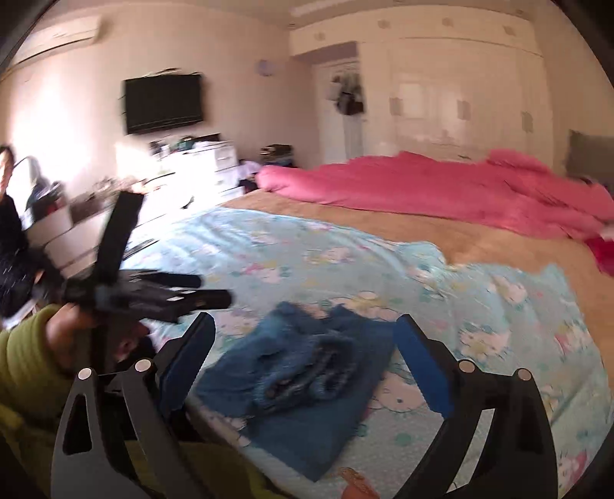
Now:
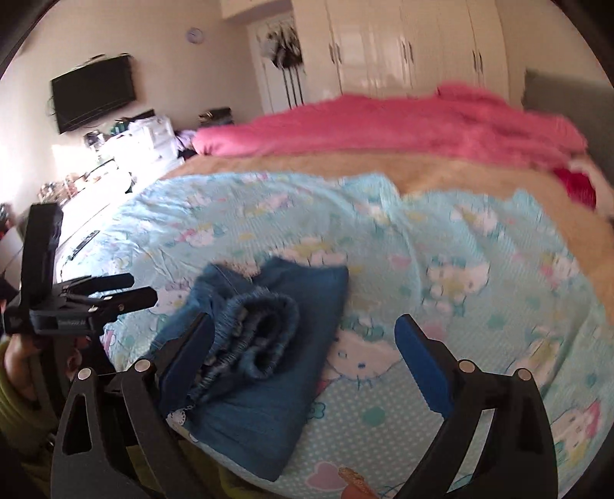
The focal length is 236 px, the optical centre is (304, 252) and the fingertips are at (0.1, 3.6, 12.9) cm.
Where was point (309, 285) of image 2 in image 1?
[367, 334]
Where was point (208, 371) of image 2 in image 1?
[284, 388]
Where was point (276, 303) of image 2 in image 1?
[344, 344]
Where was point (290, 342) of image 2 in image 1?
[351, 375]
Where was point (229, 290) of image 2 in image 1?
[301, 327]
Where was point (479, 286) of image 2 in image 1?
[500, 350]
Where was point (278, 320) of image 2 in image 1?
[343, 357]
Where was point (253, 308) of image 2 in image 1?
[326, 345]
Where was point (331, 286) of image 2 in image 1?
[384, 336]
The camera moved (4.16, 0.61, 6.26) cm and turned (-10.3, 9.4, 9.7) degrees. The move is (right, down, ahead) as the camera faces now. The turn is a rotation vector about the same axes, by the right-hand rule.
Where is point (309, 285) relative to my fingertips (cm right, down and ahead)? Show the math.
In image 1: (367, 334)
Lens distortion: too large to triangulate
Depth ≈ 27.0 cm
Right of the camera = (x − centre x) × depth / focal length = (309 − 304) × 27.0 / 236 = 0.6 cm
Down from the camera = (y − centre y) × depth / focal length = (285 − 252) × 27.0 / 236 = 3.8 cm
From the fingertips = (right, down, depth) − fingertips = (0.6, 3.8, 27.0) − (0.1, 3.6, 12.9) = (0.5, 0.2, 14.1) cm
Would the fingertips close on that exact spot? no
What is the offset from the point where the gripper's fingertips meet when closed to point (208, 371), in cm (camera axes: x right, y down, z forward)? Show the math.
In image 1: (284, 388)
Lens distortion: too large to triangulate
Depth ≈ 16.6 cm
Right of the camera ≈ -8.0 cm
Down from the camera ≈ 9.9 cm
From the fingertips = (right, down, depth) − fingertips = (-8.0, 9.9, 16.6) − (0.1, 3.6, 12.9) = (-8.1, 6.3, 3.7) cm
Would the fingertips close on that exact spot? no
